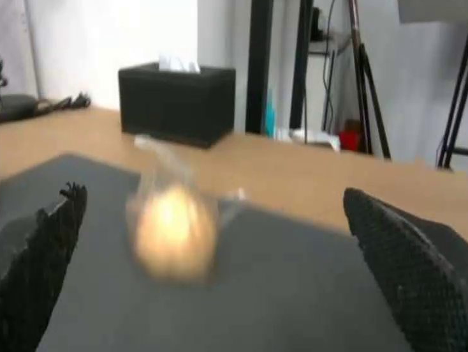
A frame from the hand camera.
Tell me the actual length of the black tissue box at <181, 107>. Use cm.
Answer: 22.9cm.
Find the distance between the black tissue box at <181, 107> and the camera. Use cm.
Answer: Depth: 56.2cm.
